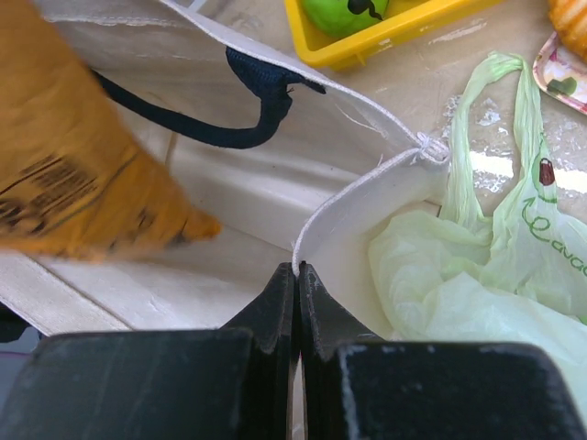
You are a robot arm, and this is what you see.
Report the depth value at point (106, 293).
~218 millimetres
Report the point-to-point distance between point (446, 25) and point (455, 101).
~71 millimetres
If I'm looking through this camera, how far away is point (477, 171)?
~328 millimetres
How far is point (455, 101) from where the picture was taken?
~332 millimetres
